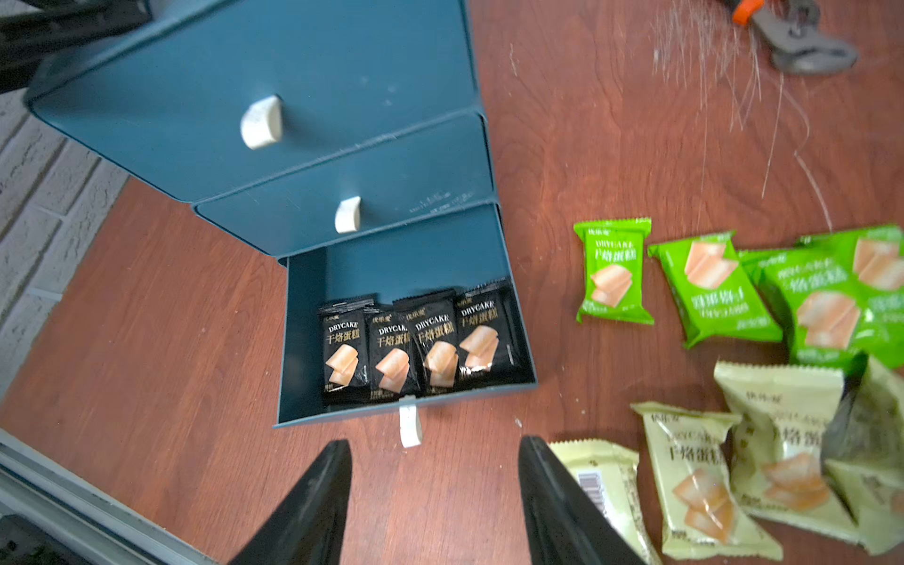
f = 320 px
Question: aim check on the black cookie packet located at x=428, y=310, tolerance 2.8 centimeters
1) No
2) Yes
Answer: 1

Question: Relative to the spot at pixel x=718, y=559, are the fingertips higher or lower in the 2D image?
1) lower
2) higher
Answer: 2

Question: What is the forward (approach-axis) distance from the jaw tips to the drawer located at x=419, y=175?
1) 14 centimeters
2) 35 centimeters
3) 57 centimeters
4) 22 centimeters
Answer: 1

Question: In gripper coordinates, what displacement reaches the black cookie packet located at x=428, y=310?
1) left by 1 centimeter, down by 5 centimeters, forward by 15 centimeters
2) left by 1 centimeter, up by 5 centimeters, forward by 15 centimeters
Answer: 1

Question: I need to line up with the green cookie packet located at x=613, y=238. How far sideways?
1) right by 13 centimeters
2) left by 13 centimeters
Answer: 1

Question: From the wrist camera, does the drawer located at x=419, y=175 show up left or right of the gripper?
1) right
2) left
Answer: 2

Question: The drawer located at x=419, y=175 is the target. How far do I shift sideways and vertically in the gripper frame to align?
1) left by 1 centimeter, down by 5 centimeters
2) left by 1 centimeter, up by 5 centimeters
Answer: 2

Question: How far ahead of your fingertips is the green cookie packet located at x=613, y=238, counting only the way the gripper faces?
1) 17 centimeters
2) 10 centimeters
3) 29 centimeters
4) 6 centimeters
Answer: 1

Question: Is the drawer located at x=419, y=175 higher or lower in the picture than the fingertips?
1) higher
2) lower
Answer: 1

